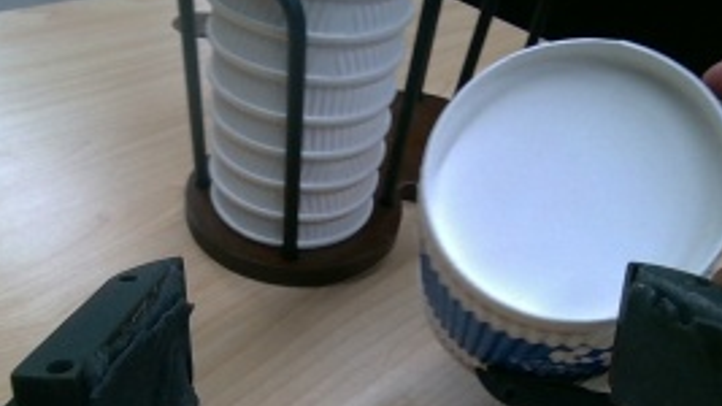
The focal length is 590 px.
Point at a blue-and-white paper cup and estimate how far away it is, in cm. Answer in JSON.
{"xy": [585, 182], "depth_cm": 14.5}
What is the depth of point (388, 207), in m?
0.294
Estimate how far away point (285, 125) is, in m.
0.220
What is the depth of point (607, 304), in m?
0.135
